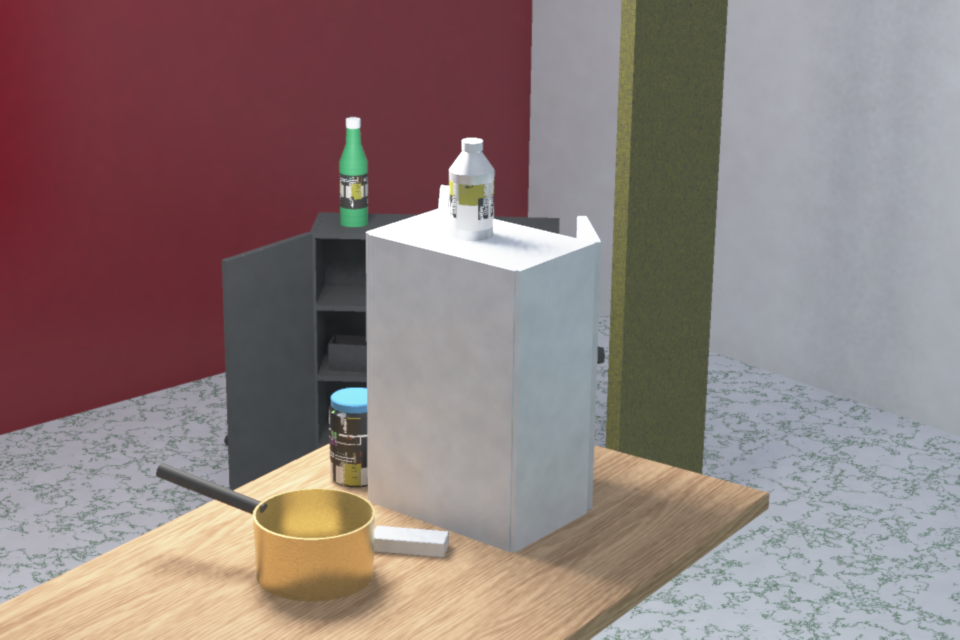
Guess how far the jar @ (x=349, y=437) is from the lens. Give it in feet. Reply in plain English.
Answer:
It's 9.8 feet away.
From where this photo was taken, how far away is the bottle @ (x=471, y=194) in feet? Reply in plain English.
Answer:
Estimated at 9.1 feet.
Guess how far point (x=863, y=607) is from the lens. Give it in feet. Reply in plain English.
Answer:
Roughly 14.1 feet from the viewpoint.
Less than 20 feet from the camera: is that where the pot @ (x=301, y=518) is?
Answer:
Yes.
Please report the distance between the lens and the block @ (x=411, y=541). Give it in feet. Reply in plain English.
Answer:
Roughly 9.1 feet.
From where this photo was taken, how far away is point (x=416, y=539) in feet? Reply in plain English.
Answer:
Depth: 9.1 feet.
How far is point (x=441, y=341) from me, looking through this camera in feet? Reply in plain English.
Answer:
It's 9.1 feet away.
